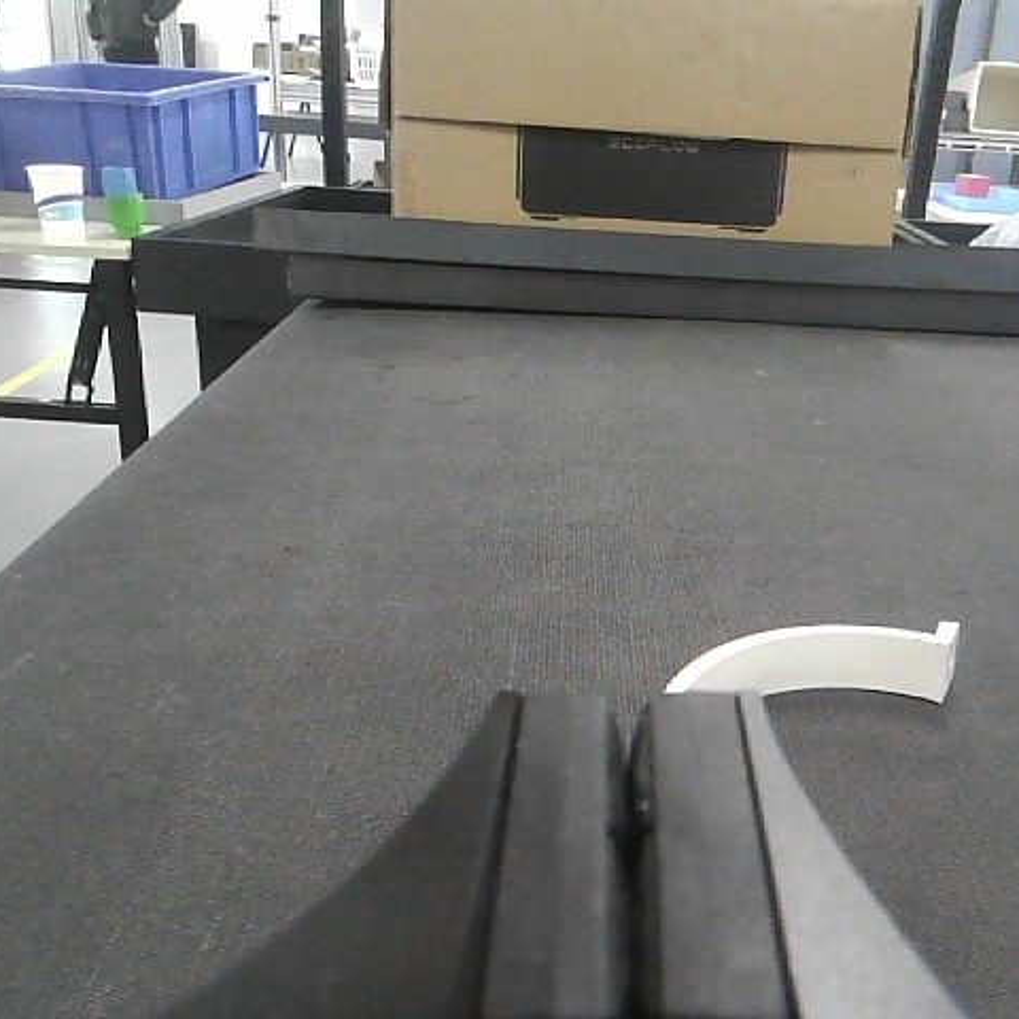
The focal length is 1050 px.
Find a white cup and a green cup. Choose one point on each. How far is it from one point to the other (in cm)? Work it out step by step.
White cup: at (54, 190), depth ≈ 131.2 cm
Green cup: at (126, 211), depth ≈ 130.4 cm
Offset across the image ≈ 9.7 cm
Depth offset = 131.2 - 130.4 = 0.8 cm
Total distance = √(offset across the image² + depth offset²) = √(9.7² + 0.8²) = 9.7 cm
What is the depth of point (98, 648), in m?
0.40
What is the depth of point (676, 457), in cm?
62.9
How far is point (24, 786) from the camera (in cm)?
32.8
